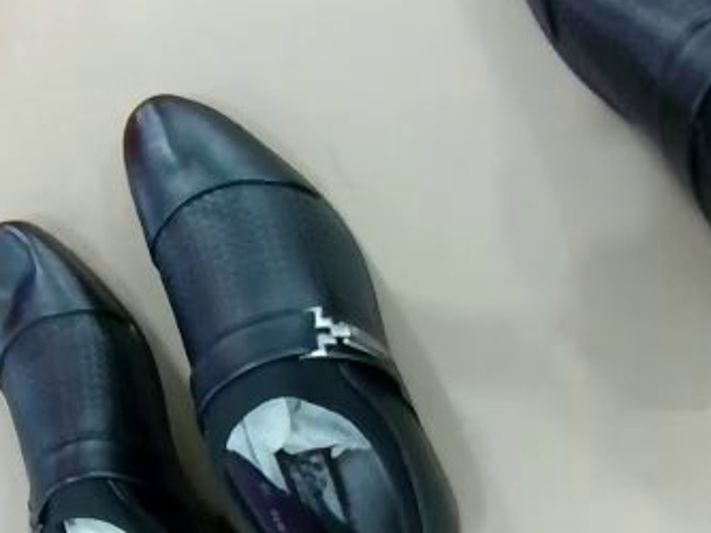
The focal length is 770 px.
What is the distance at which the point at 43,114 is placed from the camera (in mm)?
415

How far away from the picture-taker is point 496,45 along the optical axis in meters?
0.369

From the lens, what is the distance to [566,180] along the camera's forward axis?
362mm

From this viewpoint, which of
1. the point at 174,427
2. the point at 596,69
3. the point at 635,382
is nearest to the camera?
the point at 596,69

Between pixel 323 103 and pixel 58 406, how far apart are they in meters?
0.197

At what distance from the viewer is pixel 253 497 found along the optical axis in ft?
0.991

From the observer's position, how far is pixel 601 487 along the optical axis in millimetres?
356

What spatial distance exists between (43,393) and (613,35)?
0.307 m

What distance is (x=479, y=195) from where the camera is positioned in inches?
14.57

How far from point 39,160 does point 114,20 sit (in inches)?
3.58

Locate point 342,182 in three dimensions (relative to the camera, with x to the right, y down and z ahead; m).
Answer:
(-0.006, -0.042, 0.383)

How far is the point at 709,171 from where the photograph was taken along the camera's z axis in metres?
0.274

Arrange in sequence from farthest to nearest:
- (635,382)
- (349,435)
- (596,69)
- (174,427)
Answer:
(174,427) > (635,382) > (596,69) > (349,435)

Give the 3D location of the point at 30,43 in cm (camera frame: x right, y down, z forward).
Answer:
(-18.8, -13.6, 41.9)

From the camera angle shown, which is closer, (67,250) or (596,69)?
(596,69)

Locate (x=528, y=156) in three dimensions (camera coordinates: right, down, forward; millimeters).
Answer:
(83, -54, 366)

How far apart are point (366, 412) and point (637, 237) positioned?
0.525ft

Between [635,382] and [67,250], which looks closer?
[635,382]

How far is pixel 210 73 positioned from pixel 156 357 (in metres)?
0.153

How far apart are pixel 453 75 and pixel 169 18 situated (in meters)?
0.156

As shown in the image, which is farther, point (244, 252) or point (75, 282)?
point (75, 282)

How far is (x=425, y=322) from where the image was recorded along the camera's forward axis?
0.374m

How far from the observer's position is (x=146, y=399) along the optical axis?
368 millimetres
